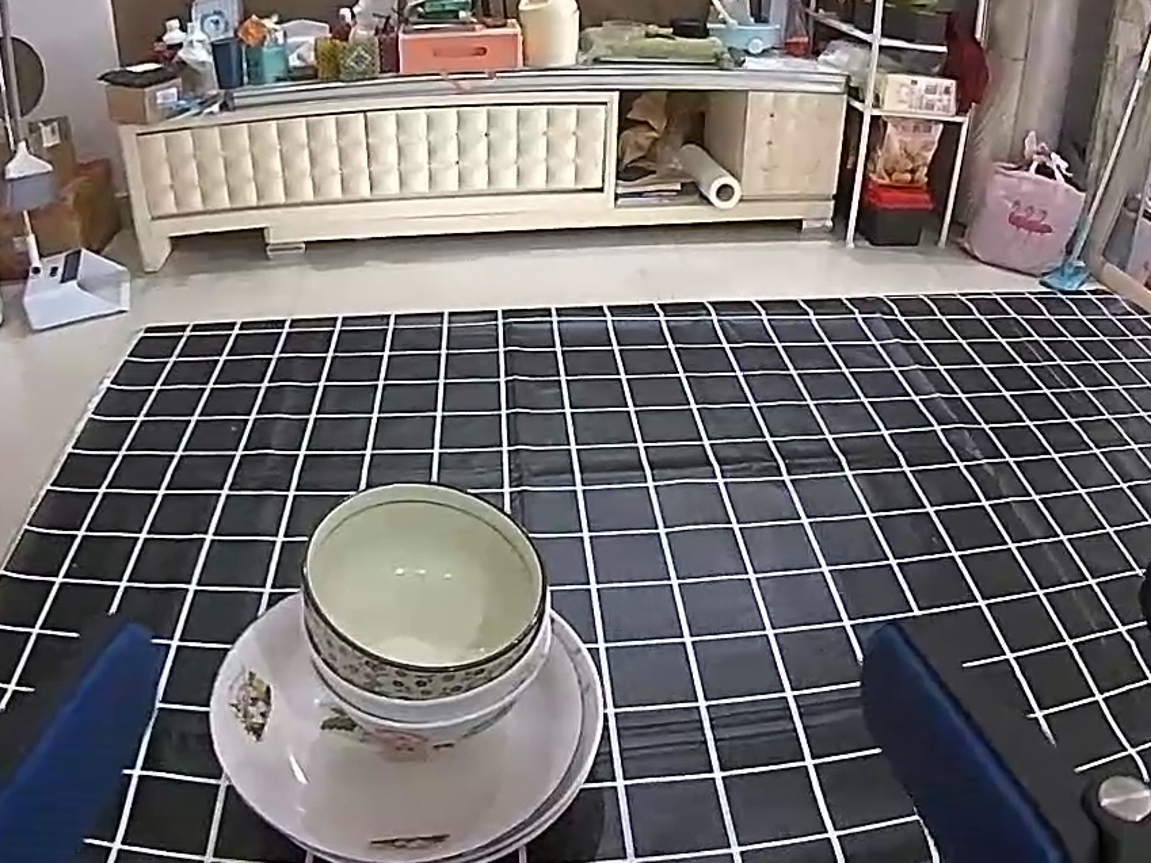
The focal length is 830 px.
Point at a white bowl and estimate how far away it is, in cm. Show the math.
Pixel: (419, 580)
Edges: (304, 593), (545, 593)
Size in pixels = 545 - 304 = 241 px
Actual size ≈ 10.0 cm
Distance = focal length · actual size / size in pixels = 830 · 10.0 / 241 = 34.4 cm
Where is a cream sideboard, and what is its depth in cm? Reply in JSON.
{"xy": [298, 164], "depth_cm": 178.3}
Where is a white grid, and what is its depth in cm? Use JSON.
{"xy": [735, 489], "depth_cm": 56.0}
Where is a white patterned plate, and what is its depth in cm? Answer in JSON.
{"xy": [328, 789], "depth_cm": 34.6}
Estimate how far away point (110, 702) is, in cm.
9.8
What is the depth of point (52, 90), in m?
1.918
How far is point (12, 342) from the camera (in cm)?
160.1
